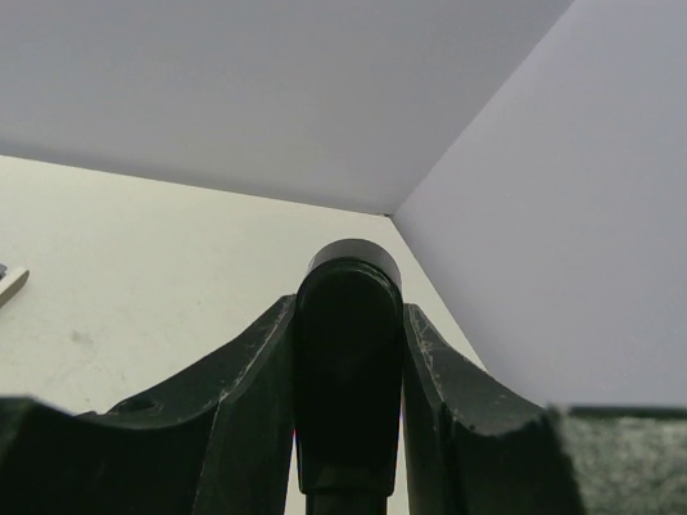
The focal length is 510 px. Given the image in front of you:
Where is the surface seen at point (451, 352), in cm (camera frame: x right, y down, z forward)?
(2.2, 1.9, 10.0)

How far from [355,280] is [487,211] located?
83.8 centimetres

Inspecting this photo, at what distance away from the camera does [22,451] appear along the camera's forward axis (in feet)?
0.123

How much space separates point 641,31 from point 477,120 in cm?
29.8

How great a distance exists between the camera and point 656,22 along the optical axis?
721mm

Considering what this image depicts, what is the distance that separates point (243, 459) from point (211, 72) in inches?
24.67

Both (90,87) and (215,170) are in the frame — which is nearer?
(90,87)

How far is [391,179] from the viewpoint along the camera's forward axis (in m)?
0.972

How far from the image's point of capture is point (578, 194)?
796 mm

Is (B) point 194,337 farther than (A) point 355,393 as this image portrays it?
Yes

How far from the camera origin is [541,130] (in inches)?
33.39

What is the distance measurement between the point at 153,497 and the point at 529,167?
35.12 inches

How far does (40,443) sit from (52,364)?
1.630ft

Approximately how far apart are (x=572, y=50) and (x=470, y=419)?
90.8 centimetres

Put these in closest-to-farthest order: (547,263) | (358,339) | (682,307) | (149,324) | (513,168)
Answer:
1. (358,339)
2. (149,324)
3. (682,307)
4. (547,263)
5. (513,168)

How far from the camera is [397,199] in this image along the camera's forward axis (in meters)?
1.040

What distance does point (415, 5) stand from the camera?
680mm

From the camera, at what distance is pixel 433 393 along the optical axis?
0.266 feet

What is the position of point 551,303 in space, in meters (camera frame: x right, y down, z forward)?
(0.345, 0.077, 0.821)

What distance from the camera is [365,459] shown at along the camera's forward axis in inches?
5.31

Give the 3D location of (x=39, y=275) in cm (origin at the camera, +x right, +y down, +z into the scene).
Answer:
(-30.7, 1.8, 52.0)

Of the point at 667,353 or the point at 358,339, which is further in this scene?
the point at 667,353

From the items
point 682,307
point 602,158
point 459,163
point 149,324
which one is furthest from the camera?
point 459,163
